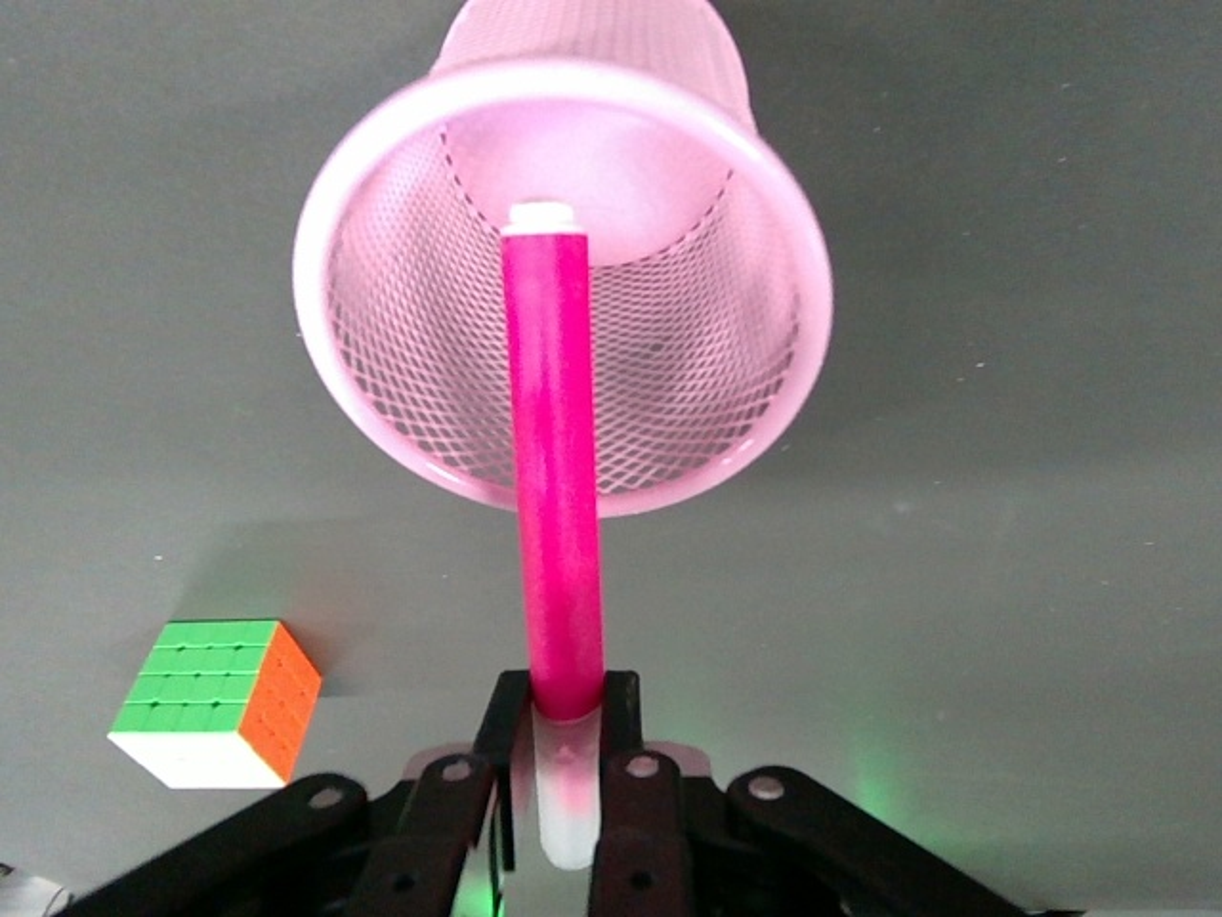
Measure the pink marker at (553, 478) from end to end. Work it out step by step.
Real span ≈ 9.4 cm
Edge pixels: (543, 202), (563, 720)
Apparent span = √((563 − 543)² + (720 − 202)²) = 518 px
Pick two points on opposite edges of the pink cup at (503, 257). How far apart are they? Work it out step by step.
Real span ≈ 8.2 cm
Edge pixels: (294, 257), (825, 257)
Apparent span = 825 − 294 = 531 px
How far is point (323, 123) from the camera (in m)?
0.193
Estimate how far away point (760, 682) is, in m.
0.387
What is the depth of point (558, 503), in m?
0.128
